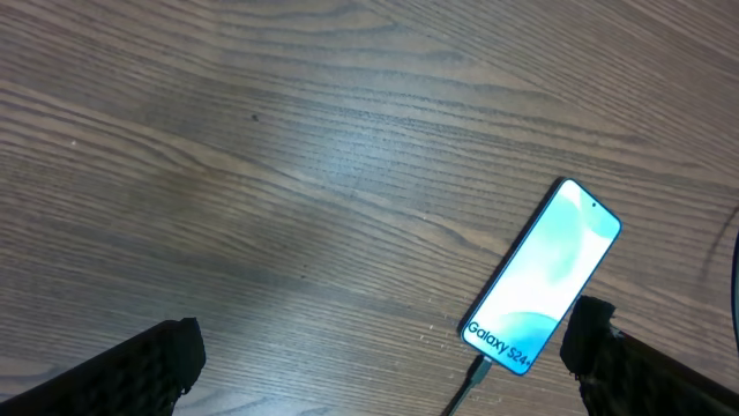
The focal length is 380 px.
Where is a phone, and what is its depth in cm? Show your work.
Pixel: (562, 244)
Edges: (488, 355), (594, 196)
Apparent span = sqrt((594 - 488)**2 + (355 - 196)**2) = 191 px
True span ~ 15.5 cm
Distance = focal length * true span / apparent span = 380 * 15.5 / 191 = 30.8 cm
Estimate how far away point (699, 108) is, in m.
0.331
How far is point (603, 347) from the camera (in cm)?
8.6
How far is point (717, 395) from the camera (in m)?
0.063
